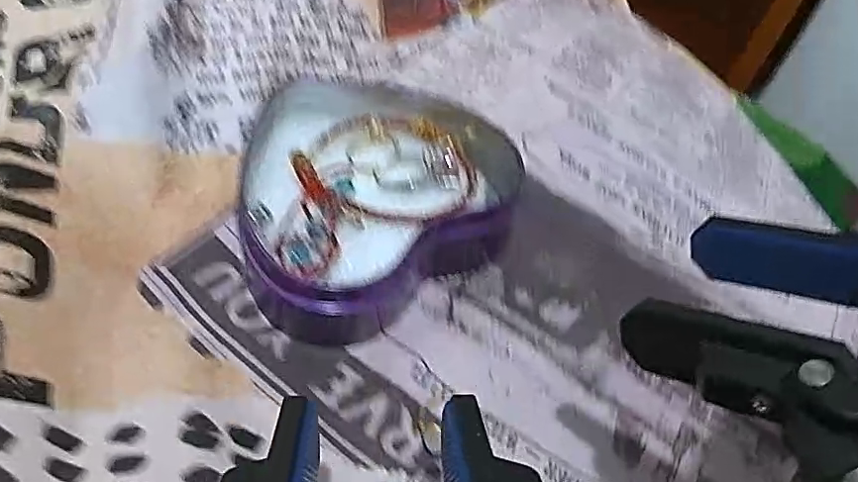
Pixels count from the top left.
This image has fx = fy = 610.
Q1. Could you tell me the width of the heart-shaped jewelry box? Don't use digits.
A1. Nine centimetres

Q2. How far is the heart-shaped jewelry box from me, looking through this camera? Don't use digits.
A2. Twenty-one centimetres

